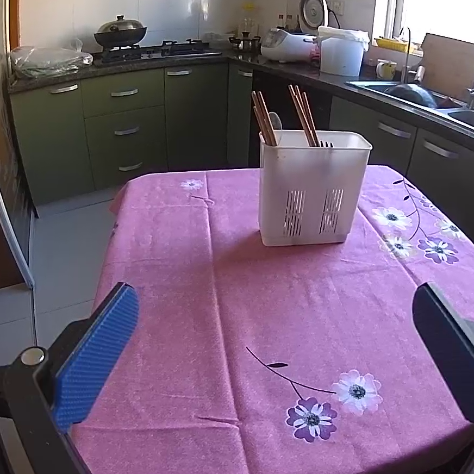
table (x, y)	column 289, row 317
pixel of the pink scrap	No pink scrap visible
